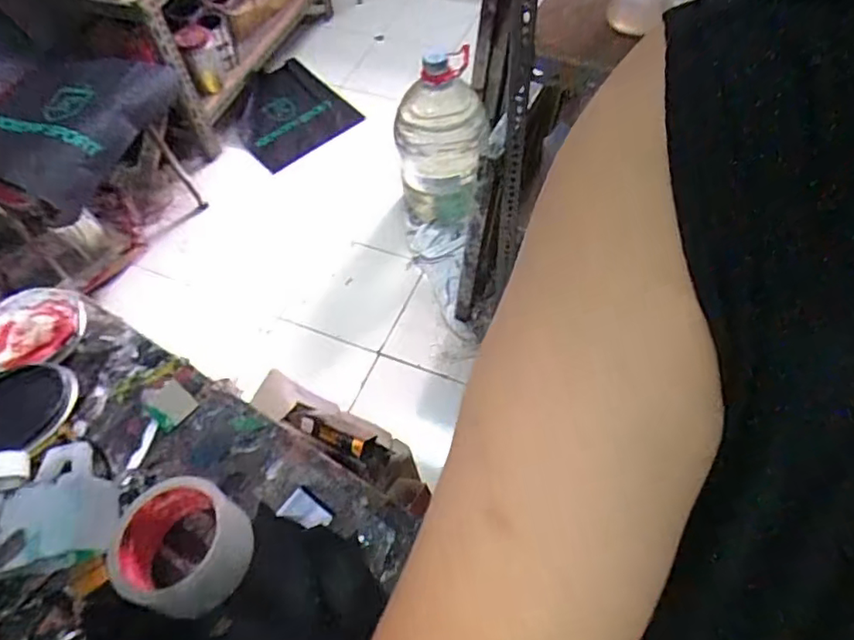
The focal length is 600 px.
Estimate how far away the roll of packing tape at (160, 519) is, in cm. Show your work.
Edges: (108, 550), (254, 550)
Real size ≈ 11.1 cm
Size in pixels = 254 − 108 = 146 px
Depth = focal length × real size / size in pixels = 600 × 11.1 / 146 = 45.6 cm
